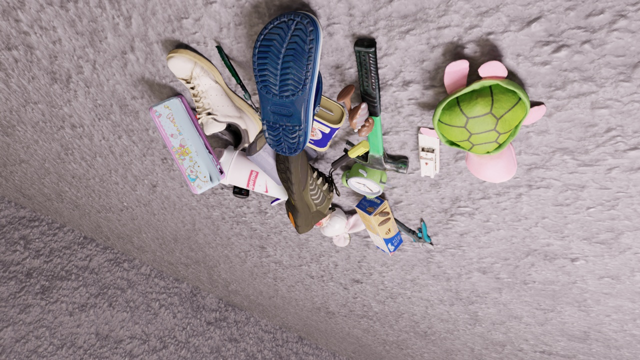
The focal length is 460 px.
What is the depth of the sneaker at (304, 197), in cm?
97.7
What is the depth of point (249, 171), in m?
1.065
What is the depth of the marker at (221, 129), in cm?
106.0
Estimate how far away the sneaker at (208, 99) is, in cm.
91.5
